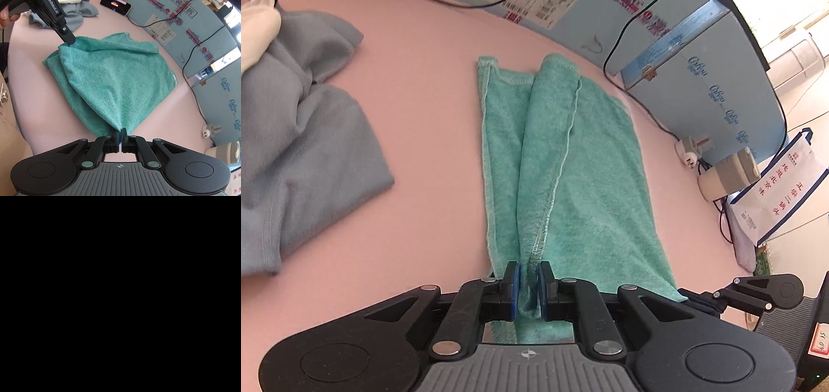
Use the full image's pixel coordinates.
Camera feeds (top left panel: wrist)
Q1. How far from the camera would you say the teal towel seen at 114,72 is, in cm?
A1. About 23.5 cm from the camera.

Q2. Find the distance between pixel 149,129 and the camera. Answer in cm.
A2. Approximately 24.6 cm.

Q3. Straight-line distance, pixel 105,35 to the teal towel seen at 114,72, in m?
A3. Around 0.156 m.

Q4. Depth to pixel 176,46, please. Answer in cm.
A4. Close to 36.5 cm.

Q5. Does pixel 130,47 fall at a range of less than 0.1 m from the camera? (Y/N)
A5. N.

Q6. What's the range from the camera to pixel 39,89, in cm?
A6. Estimated at 17.2 cm.

